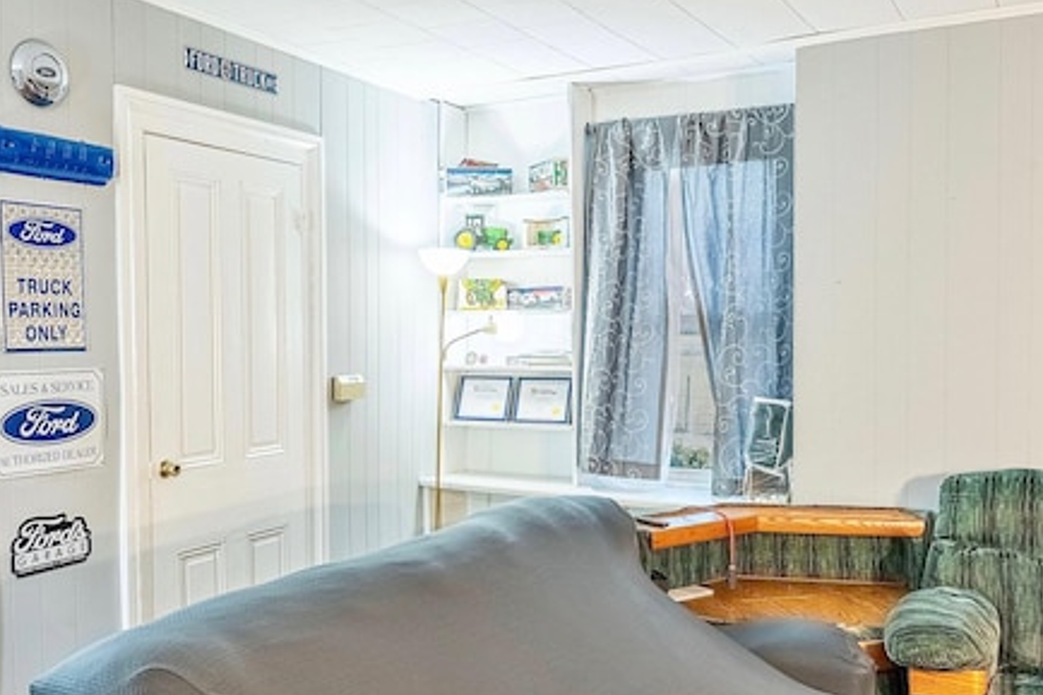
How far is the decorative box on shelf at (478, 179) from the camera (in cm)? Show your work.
Opposite edges: (442, 181), (513, 179)
Actual size ≈ 32.4 cm
Size in the image = √((513 − 442)² + (181 − 179)²) = 71 px
Focal length ≈ 1030 px
Distance from the camera = focal length × actual size ÷ size in the image = 1030 × 32.4 ÷ 71 = 470.0 cm
